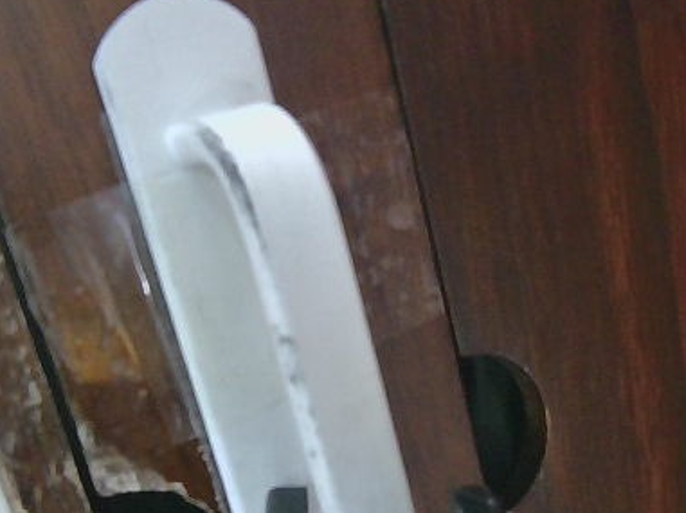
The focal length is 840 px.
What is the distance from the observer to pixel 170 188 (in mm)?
144

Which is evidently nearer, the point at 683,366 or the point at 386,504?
the point at 386,504

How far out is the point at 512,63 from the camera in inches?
7.17

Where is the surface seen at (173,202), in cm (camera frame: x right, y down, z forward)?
(-2.9, -0.9, 14.4)

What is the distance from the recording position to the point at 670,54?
20.0 centimetres

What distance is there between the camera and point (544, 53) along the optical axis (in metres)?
0.185

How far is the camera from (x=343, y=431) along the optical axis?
5.06 inches

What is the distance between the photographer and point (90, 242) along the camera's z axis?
0.145 m

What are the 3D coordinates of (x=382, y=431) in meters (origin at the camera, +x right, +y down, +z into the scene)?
(0.006, 0.028, 0.133)

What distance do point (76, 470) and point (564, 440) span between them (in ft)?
0.360

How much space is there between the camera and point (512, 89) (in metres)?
0.183

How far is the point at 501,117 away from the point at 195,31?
6.9cm

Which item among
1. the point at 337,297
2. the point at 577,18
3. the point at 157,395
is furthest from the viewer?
the point at 577,18

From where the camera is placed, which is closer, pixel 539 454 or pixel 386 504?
pixel 386 504

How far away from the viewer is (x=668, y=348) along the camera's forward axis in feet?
0.674

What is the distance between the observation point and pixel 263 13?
15.8cm

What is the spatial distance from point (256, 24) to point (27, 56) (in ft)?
0.135

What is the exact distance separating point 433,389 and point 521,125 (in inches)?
2.35

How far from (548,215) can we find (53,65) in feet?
0.351

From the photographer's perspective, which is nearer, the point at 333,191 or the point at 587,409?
the point at 333,191

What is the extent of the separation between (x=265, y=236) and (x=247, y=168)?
0.010 m

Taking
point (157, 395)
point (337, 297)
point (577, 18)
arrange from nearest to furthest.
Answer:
point (337, 297) < point (157, 395) < point (577, 18)

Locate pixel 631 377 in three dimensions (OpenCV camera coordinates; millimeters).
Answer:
(69, 29, 201)
